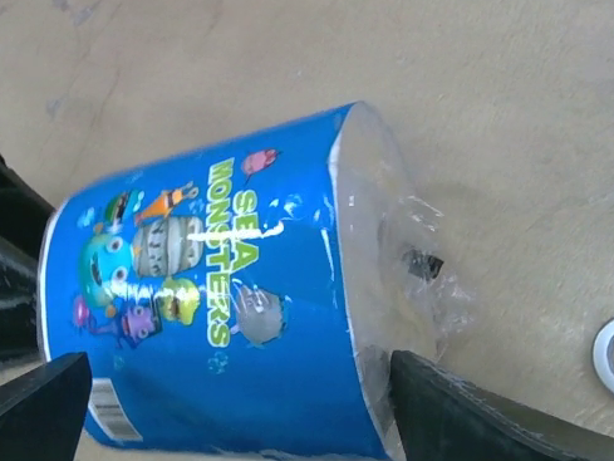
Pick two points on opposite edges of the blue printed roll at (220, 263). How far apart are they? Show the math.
Real size ≈ 8.8 cm
Edges: (217, 453), (222, 144)
Apparent size = √((222 − 217)² + (453 − 144)²) = 309 px
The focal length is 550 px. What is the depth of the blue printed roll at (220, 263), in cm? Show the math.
Depth = focal length × real size / apparent size = 550 × 8.8 / 309 = 15.7 cm
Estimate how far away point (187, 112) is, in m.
0.310
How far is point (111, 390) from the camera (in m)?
0.161
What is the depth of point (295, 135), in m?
0.154
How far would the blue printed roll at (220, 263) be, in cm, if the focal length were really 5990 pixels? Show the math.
Depth = focal length × real size / apparent size = 5990 × 8.8 / 309 = 170.6 cm
